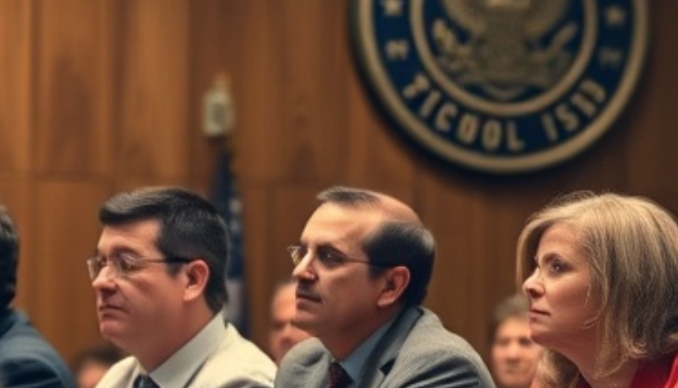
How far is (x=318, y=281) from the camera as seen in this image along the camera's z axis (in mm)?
5184

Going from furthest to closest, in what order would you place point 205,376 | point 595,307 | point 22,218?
point 22,218, point 205,376, point 595,307

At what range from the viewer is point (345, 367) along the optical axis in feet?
16.7

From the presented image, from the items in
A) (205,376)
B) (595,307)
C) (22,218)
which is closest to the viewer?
(595,307)

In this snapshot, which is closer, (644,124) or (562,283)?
(562,283)

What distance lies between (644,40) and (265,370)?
12.0 feet

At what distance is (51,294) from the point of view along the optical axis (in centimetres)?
799

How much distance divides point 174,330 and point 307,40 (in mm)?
2914

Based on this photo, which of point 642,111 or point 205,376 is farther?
point 642,111

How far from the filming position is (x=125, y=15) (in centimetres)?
813

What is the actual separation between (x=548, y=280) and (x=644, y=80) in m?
4.36

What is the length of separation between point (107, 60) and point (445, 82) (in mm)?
1223

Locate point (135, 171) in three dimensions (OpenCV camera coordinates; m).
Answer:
(-0.69, -0.08, 8.11)

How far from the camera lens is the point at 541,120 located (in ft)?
28.2

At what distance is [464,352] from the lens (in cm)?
485

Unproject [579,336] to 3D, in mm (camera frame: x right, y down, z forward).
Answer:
(454, 269, 4480)

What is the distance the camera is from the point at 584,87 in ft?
28.5

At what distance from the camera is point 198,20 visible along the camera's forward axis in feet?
26.9

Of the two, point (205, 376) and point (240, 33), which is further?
point (240, 33)

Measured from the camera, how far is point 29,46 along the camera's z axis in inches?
314

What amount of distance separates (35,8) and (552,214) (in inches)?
143

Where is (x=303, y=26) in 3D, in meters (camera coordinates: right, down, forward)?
(-0.12, -0.58, 8.35)

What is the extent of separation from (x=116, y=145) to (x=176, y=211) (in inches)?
91.5
